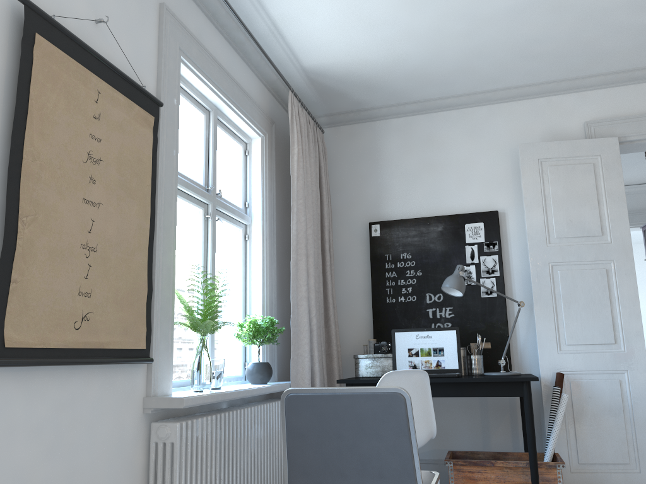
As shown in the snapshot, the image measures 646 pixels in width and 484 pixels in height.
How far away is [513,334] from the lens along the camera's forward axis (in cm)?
390

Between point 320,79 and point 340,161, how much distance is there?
0.77 meters

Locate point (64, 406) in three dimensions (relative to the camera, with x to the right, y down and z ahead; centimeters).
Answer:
(-85, 51, 183)

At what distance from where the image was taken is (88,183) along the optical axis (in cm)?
197

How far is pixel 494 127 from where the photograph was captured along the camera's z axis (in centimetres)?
420

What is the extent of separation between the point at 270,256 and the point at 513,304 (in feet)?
5.71

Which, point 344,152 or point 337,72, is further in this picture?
point 344,152

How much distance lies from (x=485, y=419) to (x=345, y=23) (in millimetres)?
2749

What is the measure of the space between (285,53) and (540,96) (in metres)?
1.93

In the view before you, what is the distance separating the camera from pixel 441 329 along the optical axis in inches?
145

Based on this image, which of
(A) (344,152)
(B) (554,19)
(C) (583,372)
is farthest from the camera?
(A) (344,152)

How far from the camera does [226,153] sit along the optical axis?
3.48m

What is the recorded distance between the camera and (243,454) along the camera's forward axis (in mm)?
2761

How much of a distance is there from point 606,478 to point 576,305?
109 centimetres

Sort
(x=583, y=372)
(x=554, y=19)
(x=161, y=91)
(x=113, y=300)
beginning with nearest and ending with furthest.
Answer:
(x=113, y=300)
(x=161, y=91)
(x=554, y=19)
(x=583, y=372)

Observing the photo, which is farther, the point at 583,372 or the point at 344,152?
the point at 344,152

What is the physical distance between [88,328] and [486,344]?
8.79 feet

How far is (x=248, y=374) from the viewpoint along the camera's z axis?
3.18 meters

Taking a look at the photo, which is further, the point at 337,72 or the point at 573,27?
the point at 337,72

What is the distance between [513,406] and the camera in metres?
3.83

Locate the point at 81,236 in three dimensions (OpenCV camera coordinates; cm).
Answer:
(-83, -5, 192)

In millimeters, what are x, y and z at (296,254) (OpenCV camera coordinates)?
(-168, 13, 3512)

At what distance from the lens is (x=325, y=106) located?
4.36 m
